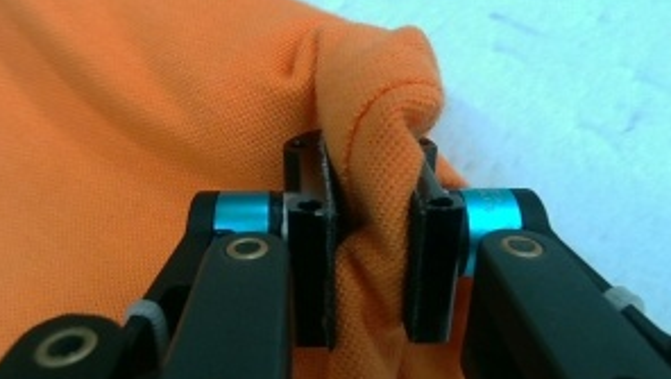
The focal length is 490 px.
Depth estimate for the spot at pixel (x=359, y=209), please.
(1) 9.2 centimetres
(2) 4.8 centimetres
1
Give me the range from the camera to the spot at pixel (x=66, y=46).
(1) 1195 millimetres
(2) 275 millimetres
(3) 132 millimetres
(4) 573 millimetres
3
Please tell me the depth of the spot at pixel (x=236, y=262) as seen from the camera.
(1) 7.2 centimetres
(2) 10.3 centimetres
1
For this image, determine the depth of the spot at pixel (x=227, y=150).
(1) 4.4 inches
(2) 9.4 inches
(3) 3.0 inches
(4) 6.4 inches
1
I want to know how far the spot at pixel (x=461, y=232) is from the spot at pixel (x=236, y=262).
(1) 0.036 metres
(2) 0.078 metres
1
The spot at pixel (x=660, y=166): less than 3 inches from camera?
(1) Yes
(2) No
2
